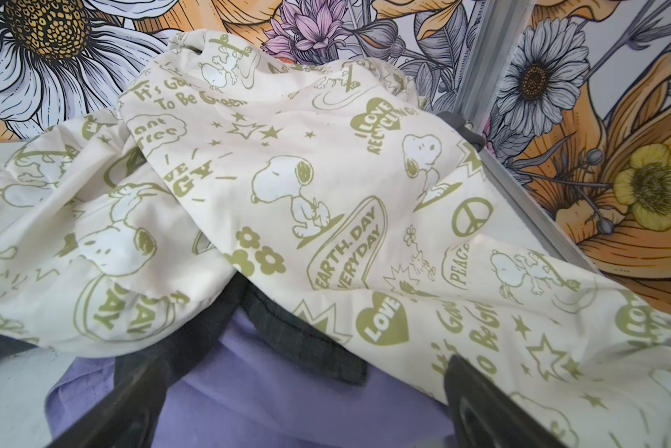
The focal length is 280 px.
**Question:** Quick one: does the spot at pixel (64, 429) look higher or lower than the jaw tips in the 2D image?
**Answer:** Lower

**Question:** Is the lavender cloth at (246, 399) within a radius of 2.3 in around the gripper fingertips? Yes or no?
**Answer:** No

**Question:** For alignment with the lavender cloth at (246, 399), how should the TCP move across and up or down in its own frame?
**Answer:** Left 1.2 in / down 2.6 in

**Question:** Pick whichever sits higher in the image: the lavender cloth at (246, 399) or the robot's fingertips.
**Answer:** The robot's fingertips

